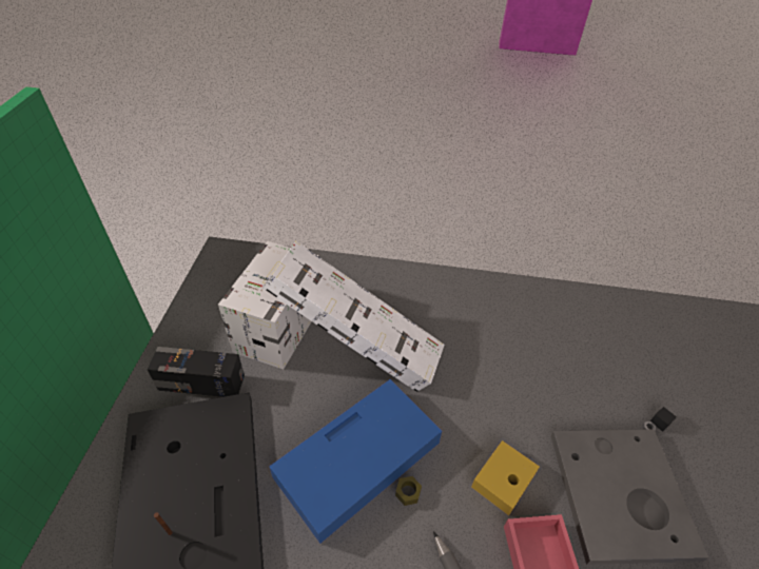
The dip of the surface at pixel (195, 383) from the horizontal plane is 90 deg.
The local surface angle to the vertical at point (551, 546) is 90 deg.
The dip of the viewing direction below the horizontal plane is 47 deg.
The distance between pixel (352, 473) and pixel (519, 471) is 0.185 metres.
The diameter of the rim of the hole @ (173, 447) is 0.016 metres.
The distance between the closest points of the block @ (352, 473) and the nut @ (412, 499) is 0.005 metres.
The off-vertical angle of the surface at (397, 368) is 1 deg.
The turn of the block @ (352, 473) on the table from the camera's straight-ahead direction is 48 deg.
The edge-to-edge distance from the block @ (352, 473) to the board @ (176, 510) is 0.017 metres.
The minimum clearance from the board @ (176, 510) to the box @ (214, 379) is 0.006 metres.
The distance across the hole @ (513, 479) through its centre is 0.012 metres.
